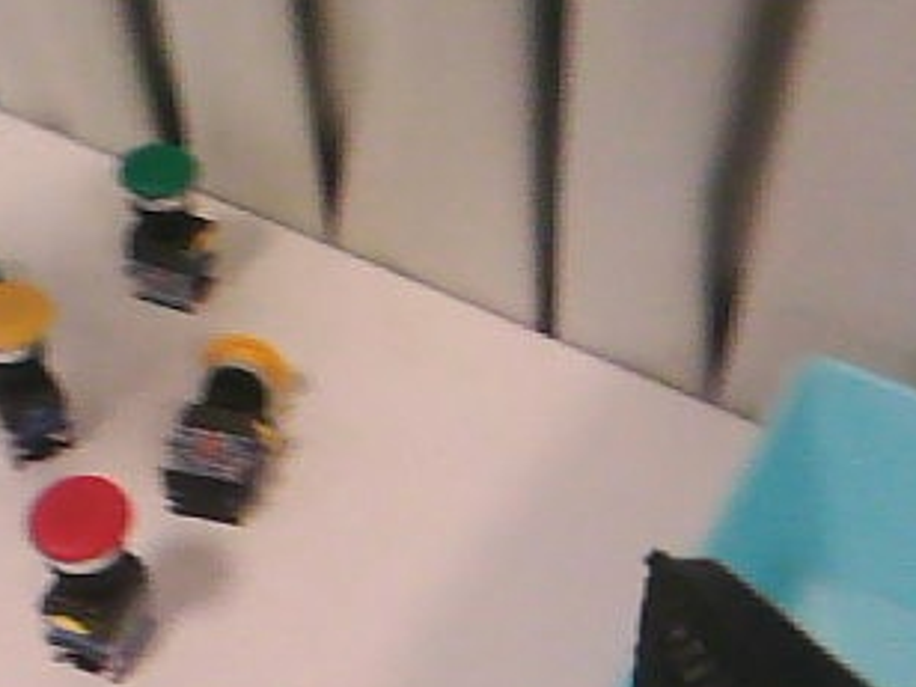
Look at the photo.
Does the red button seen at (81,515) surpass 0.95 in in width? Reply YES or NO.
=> YES.
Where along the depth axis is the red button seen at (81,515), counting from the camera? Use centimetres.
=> 51.9
